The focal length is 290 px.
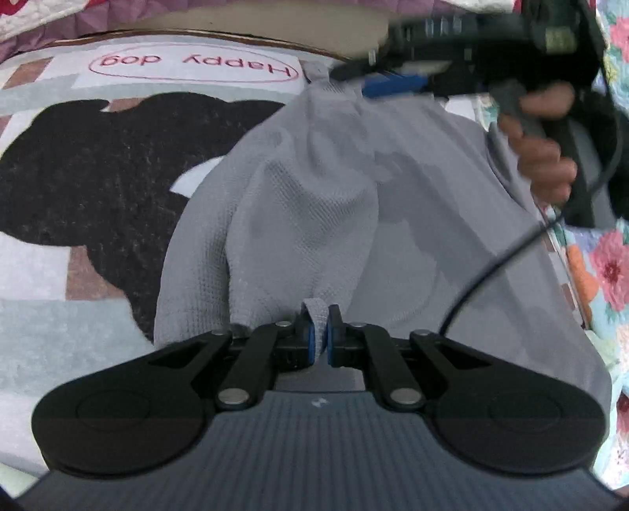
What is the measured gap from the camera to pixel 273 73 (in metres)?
0.325

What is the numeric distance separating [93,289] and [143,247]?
48mm

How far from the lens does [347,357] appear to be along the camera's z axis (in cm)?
9.6

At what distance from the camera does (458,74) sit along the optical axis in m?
0.177

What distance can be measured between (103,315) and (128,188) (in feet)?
0.323

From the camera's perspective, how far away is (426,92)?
21.3 centimetres

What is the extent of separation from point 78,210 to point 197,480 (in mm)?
216

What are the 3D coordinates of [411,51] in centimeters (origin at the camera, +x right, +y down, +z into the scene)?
(5.3, -11.4, 13.4)

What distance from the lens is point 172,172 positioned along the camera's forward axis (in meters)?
0.210

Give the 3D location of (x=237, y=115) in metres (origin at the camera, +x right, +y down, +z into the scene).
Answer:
(-0.084, -0.136, 0.267)

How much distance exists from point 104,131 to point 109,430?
259mm

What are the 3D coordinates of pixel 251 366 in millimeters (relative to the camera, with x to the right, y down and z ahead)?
(-19, 32, 74)

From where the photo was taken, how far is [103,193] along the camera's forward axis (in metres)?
0.177

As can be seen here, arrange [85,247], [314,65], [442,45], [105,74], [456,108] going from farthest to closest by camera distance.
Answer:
[456,108] > [314,65] > [105,74] > [85,247] > [442,45]

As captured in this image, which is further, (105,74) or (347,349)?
(105,74)

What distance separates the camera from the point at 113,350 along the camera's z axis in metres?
0.141

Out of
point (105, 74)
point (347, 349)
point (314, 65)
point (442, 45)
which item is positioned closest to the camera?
point (347, 349)

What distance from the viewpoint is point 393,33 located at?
0.130 metres

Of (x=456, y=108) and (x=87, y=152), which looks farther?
(x=456, y=108)

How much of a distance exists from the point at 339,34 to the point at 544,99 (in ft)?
1.240

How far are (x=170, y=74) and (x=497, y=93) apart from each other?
32.1cm

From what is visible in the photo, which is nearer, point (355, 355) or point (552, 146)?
point (355, 355)

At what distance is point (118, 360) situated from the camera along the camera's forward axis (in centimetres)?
13.9
